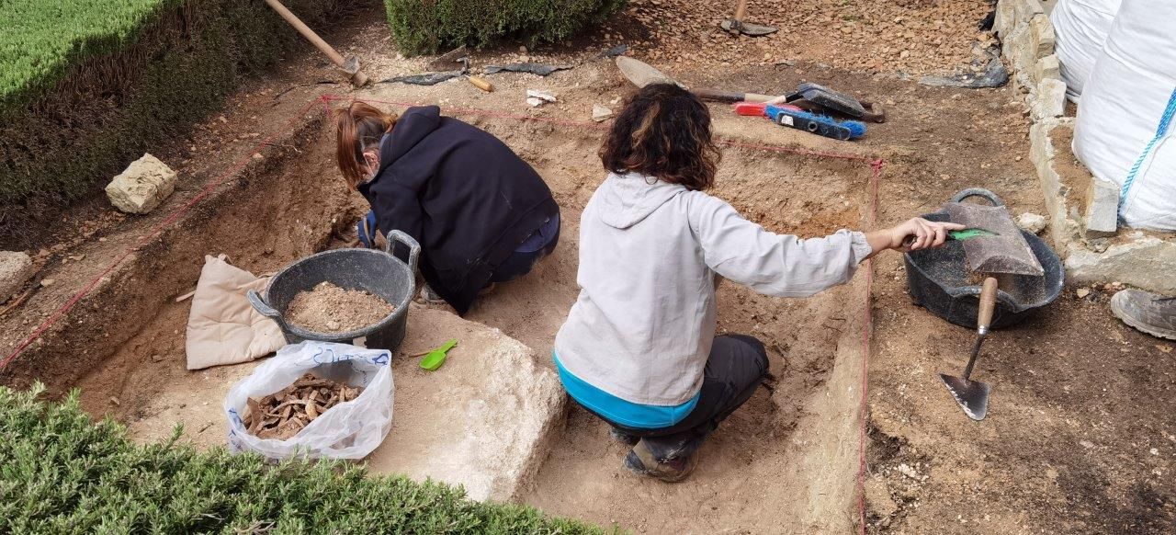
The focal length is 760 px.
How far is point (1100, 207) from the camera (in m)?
3.480
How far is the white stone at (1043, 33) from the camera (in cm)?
501.2
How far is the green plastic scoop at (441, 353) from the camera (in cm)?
362.3
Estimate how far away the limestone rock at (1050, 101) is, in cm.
459.4
